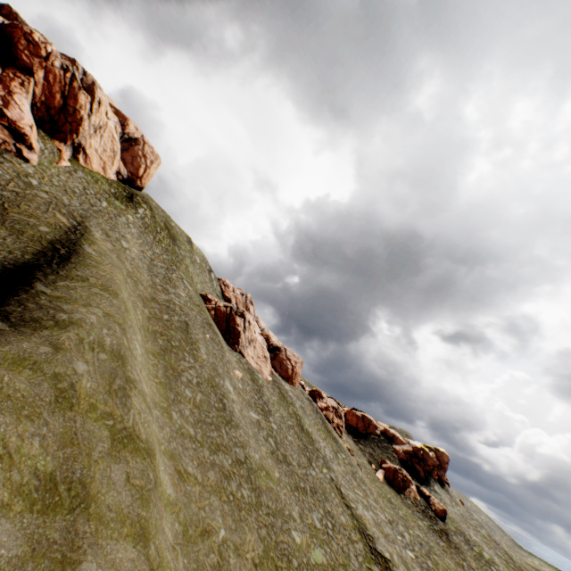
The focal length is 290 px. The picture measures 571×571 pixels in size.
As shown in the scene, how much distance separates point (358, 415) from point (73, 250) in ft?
221

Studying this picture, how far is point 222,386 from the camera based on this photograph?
3119 cm

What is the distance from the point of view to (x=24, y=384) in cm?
1086

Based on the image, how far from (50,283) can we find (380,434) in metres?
71.6

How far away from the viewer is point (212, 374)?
31.4 m

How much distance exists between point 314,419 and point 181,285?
30860 millimetres

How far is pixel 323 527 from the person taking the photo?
2747cm

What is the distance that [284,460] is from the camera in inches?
1245

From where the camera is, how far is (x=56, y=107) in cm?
3647

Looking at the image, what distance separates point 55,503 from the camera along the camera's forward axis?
9.83 m

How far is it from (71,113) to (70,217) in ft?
63.1

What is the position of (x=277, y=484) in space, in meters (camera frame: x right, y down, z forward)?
(-0.73, 18.98, 27.30)

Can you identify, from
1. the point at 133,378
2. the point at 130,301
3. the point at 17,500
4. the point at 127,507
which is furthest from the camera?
the point at 130,301

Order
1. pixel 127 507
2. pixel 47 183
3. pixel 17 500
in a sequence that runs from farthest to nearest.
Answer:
pixel 47 183 → pixel 127 507 → pixel 17 500

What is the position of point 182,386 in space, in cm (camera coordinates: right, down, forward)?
(-928, 912, 2570)

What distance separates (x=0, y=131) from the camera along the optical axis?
29203 millimetres

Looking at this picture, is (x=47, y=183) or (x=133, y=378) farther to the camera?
(x=47, y=183)

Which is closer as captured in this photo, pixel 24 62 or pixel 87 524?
pixel 87 524

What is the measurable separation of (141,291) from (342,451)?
3868 cm

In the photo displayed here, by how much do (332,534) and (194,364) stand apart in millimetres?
21263

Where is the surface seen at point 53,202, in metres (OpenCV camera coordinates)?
(-23.67, -8.50, 29.08)

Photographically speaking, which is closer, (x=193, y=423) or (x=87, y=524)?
(x=87, y=524)

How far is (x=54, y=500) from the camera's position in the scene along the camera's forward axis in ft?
32.3
